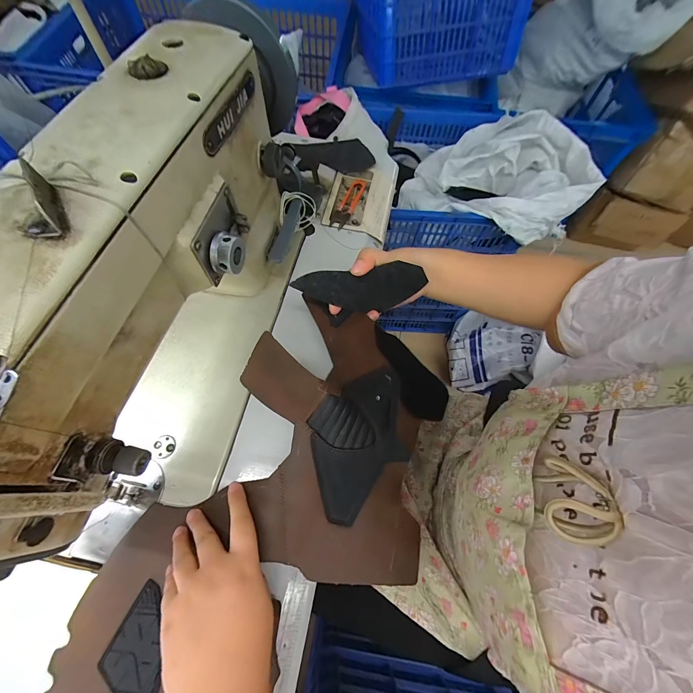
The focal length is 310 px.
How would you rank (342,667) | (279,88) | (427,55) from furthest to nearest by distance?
(427,55), (342,667), (279,88)

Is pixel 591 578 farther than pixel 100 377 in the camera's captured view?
No

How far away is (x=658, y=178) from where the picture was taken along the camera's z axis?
1084 millimetres

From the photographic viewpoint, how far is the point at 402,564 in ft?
0.98

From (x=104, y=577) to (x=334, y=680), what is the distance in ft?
1.52

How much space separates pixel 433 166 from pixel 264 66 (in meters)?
0.59

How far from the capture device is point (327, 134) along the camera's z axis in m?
0.70

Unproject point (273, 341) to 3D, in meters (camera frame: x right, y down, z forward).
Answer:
(-0.073, -0.005, 0.307)

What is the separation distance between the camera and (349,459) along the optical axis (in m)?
0.33

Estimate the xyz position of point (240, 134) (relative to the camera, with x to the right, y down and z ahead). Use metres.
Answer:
(-0.102, -0.204, 0.295)

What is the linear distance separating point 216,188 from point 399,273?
7.86 inches

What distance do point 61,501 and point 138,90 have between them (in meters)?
0.29

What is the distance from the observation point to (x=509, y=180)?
75.6cm

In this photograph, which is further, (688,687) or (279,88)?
(279,88)

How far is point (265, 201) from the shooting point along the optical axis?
39.4cm

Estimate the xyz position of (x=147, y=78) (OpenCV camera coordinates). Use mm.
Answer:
(-155, -208, 238)

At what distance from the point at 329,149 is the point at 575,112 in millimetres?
1510

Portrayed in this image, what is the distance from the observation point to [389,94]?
1.03 m

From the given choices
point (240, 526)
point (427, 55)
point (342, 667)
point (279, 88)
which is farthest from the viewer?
point (427, 55)

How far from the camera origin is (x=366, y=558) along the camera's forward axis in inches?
11.50

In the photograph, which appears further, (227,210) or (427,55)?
(427,55)

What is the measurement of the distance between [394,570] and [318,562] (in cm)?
7.3

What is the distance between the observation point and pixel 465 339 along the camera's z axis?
1038 millimetres
